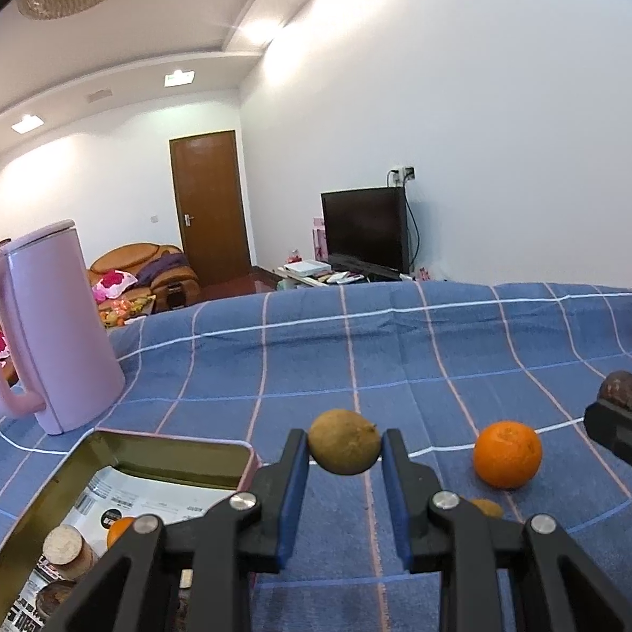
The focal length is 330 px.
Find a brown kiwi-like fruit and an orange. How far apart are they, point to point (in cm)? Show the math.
Brown kiwi-like fruit: at (342, 440), depth ~ 11.0 cm
Orange: at (508, 450), depth ~ 17.4 cm
Offset across the image ~ 10.4 cm
Depth offset = 17.4 - 11.0 = 6.4 cm
Total distance = sqrt(offset across the image**2 + depth offset**2) = sqrt(10.4**2 + 6.4**2) = 12.2 cm
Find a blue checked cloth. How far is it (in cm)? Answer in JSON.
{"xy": [434, 361], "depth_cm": 32.4}
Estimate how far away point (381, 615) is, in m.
0.120
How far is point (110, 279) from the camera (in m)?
2.605
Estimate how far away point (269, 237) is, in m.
3.530
